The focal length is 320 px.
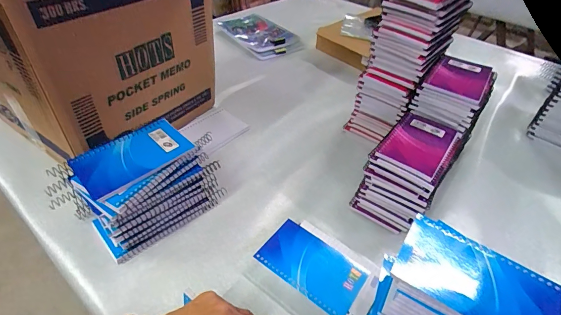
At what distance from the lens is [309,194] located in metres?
0.531

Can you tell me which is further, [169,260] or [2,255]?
[2,255]

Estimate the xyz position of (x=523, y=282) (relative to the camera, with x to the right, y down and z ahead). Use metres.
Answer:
(0.212, 0.109, 0.283)

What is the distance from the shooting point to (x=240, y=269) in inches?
16.66

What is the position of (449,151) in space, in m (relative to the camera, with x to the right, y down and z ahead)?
(0.248, -0.009, 0.474)

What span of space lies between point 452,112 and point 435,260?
288mm

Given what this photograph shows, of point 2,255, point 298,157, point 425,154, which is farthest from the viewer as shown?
point 2,255

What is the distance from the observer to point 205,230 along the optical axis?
1.510ft

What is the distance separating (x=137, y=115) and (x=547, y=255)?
2.209ft

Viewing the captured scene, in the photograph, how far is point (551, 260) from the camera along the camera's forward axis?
1.570 ft

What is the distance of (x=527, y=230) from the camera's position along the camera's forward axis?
51.9cm

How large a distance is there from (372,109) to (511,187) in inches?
11.30

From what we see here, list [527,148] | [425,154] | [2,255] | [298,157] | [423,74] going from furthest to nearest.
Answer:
[2,255] > [527,148] > [298,157] > [423,74] > [425,154]

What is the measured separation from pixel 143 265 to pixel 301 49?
2.384 ft

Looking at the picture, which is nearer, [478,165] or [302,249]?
[302,249]

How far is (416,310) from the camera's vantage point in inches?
11.52

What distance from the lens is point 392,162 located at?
1.473ft

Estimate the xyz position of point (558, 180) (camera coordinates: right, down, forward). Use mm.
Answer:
(529, 43, 620)

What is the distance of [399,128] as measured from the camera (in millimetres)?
499

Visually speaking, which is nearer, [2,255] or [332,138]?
[332,138]

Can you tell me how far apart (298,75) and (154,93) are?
0.402 meters

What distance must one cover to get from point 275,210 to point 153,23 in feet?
1.091

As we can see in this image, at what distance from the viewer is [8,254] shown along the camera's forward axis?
1.385 metres
